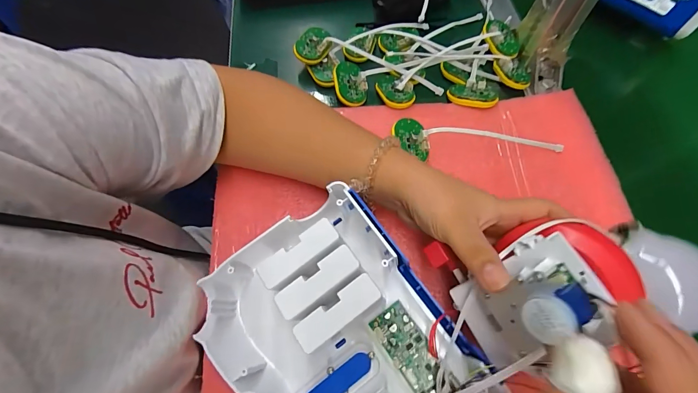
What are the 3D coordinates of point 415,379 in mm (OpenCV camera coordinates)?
(48, 131, 242)

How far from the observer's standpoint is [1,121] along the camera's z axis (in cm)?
17.4

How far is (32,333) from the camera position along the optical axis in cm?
18.1

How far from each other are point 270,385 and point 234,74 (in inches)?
9.95

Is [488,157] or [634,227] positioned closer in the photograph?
[634,227]

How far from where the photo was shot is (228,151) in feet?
1.058

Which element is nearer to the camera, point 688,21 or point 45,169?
point 45,169

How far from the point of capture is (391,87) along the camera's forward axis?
36.7cm

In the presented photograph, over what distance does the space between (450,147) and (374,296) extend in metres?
0.181

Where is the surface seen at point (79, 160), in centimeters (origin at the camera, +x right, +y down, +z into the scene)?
(-15.9, -2.2, 20.4)

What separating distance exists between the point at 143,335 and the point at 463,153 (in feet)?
0.986

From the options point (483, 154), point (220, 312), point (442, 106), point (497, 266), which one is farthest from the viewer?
point (442, 106)

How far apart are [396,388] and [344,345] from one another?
0.047 metres

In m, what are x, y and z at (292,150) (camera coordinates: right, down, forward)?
(-0.050, -0.042, 0.306)

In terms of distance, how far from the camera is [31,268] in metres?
0.181

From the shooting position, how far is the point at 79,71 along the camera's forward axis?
0.211 meters

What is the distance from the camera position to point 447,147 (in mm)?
327

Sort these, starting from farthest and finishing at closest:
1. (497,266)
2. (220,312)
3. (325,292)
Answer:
(220,312) → (325,292) → (497,266)

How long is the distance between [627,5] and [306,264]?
49.9 cm

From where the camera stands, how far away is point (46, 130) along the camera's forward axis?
0.619 feet

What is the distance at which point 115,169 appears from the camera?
0.758 feet

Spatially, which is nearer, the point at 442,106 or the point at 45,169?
the point at 45,169

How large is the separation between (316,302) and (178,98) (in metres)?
0.180
